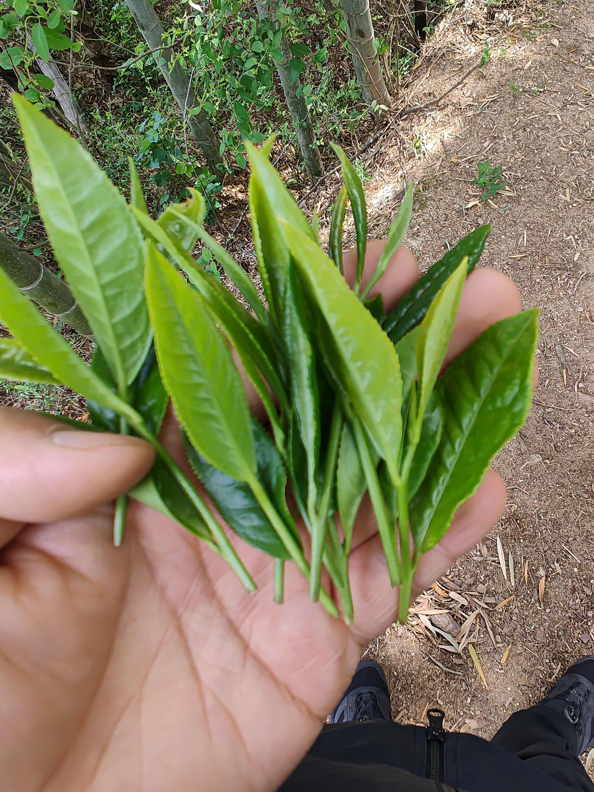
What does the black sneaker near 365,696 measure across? approximately 10.0 cm
